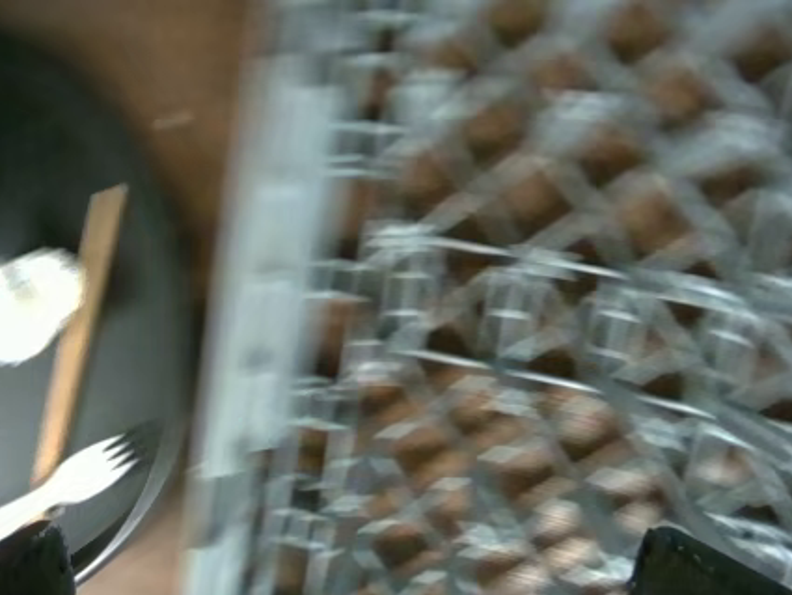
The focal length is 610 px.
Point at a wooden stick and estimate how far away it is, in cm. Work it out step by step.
Position in the image: (103, 221)
Opposite edges: (46, 479), (110, 189)
Span in pixels = √((110 - 46)² + (479 - 189)²) = 297 px
Real span ≈ 17.7 cm
Depth = focal length × real span / span in pixels = 610 × 17.7 / 297 = 36.4 cm
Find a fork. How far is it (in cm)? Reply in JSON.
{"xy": [103, 463], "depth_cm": 35.5}
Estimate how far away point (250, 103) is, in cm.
31.8
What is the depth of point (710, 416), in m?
0.289
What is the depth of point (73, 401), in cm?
35.5
